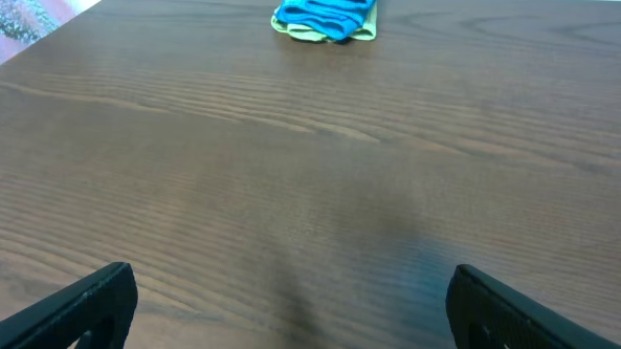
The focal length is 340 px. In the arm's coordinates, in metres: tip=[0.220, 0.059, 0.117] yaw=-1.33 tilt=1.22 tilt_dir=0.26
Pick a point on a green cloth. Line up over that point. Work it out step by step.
Green cloth: at (301, 30)
Going straight down, the gripper lands: below the image
Error right in the image ≈ 0.009 m
Error up in the image ≈ 0.381 m
Image right, in the arm's axes = (cos(yaw), sin(yaw)) = (cos(-1.33), sin(-1.33)) = (0.238, -0.971)
Image up, in the arm's axes = (-sin(yaw), cos(yaw)) = (0.971, 0.238)
Move = error right × image right + error up × image up = 0.009 × (0.238, -0.971) + 0.381 × (0.971, 0.238) = (0.372, 0.082) m
Target = tip + move = (0.220, 0.059) + (0.372, 0.082) = (0.592, 0.141) m
Length of the move = √(0.372² + 0.082²) = 0.381 m
Lined up already (within 0.02 m)? 0.381 ≥ 0.02, so no
